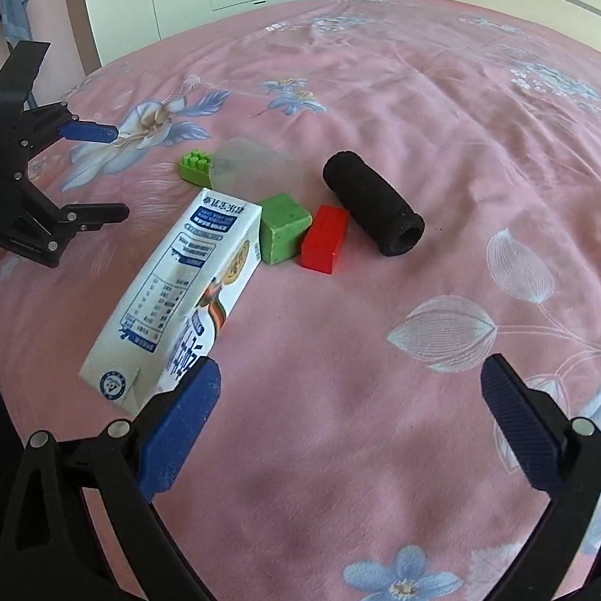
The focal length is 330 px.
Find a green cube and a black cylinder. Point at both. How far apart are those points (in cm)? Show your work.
Green cube: pixel (286, 220), depth ≈ 18.7 cm
Black cylinder: pixel (386, 218), depth ≈ 18.8 cm
Gap across the image ≈ 5.8 cm
Depth gap = 18.8 - 18.7 = 0.1 cm
Distance = √(gap across the image² + depth gap²) = √(5.8² + 0.1²) = 5.8 cm
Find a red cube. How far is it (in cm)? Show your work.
Position in the image: (321, 245)
Opposite edges: (307, 232), (342, 243)
Apparent size = √((342 - 307)² + (243 - 232)²) = 37 px
Physical size ≈ 2.2 cm
Depth = focal length · physical size / apparent size = 330 · 2.2 / 37 = 19.6 cm
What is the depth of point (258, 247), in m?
0.188
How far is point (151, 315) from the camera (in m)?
0.121
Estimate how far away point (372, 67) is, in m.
0.413
